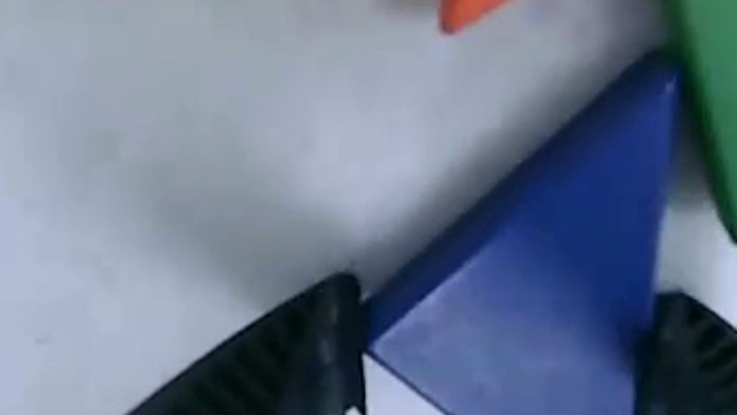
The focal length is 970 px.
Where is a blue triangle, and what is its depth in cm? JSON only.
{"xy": [515, 321], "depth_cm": 12.8}
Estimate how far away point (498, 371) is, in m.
0.131
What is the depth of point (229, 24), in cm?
11.8
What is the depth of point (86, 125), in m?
0.123
